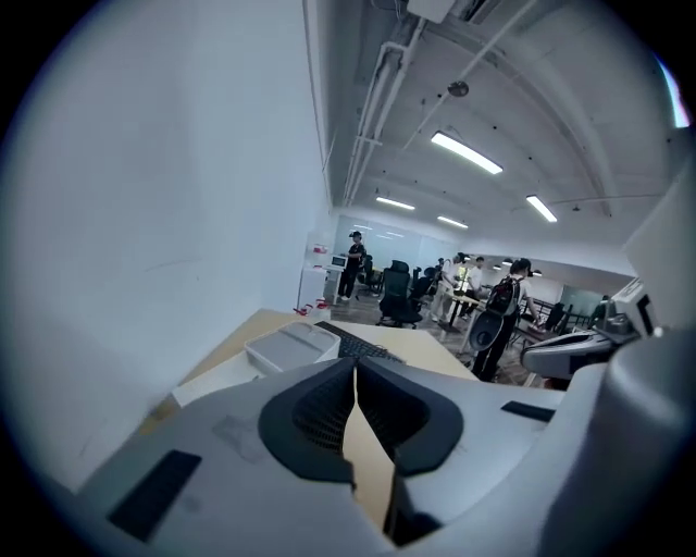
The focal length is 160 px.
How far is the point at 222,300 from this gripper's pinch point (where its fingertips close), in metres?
0.571

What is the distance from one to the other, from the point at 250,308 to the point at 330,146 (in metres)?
2.210

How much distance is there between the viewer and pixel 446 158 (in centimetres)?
284.7

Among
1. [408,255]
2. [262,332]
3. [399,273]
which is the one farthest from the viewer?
[408,255]

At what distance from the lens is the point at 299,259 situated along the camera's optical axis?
167.5 centimetres

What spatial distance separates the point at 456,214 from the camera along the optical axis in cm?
471.1

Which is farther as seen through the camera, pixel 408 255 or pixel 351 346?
pixel 408 255

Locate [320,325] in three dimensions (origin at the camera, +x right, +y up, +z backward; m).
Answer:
(-0.147, -0.223, -0.746)

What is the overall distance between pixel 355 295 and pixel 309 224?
2.764 m

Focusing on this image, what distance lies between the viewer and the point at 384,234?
4914mm

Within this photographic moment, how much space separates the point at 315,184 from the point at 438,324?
11.096 feet

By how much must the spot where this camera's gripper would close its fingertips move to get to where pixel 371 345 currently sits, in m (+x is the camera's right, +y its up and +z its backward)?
(0.074, -0.227, -0.546)

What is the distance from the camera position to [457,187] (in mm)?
3868

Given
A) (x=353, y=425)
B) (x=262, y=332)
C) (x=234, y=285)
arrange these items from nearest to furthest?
1. (x=353, y=425)
2. (x=234, y=285)
3. (x=262, y=332)

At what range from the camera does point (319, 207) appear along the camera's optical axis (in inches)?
88.74

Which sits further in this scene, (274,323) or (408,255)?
(408,255)

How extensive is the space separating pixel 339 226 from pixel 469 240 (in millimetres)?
4370

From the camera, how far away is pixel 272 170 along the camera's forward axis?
0.627 m

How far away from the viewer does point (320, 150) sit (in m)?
1.413

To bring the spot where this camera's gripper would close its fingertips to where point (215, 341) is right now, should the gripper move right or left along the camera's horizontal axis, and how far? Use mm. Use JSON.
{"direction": "left", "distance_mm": 463}

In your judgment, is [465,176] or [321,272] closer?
[321,272]

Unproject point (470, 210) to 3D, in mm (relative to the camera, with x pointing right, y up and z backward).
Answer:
(3996, 2294, -4626)

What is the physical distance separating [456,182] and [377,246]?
114.53 inches

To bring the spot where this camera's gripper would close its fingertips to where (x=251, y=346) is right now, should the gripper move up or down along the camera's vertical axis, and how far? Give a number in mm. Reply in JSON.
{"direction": "down", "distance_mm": 136}

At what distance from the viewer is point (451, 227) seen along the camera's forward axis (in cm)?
485.2

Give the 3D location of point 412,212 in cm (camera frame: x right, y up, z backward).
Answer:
(190.8, 206.3, -479.0)

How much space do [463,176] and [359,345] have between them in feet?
15.587
